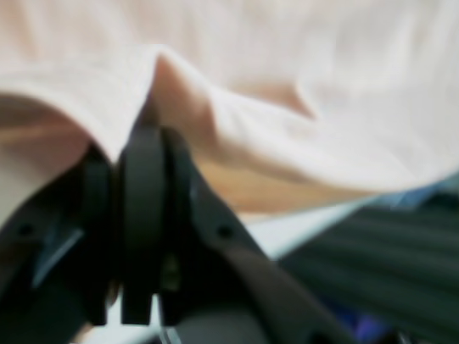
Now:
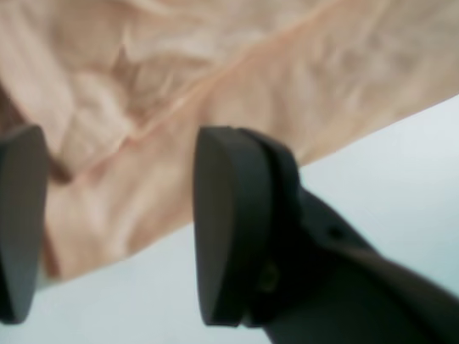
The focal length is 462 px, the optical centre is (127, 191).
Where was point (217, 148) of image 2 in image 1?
on the gripper
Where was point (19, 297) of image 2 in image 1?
on the gripper
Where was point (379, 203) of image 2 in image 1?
out of view
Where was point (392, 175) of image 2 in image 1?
out of view
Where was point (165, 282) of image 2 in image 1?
out of view
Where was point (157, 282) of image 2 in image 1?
out of view
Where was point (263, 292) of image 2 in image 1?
on the gripper
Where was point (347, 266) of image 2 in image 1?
on the gripper
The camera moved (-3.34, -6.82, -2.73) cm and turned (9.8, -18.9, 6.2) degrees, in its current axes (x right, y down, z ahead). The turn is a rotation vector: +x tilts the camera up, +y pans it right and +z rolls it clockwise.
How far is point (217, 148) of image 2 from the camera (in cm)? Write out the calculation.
Match in image 1: it moves with the camera, so can't triangulate
Depth ≈ 9.8 cm
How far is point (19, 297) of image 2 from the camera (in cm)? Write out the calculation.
Match in image 1: it moves with the camera, so can't triangulate
Depth ≈ 9.8 cm
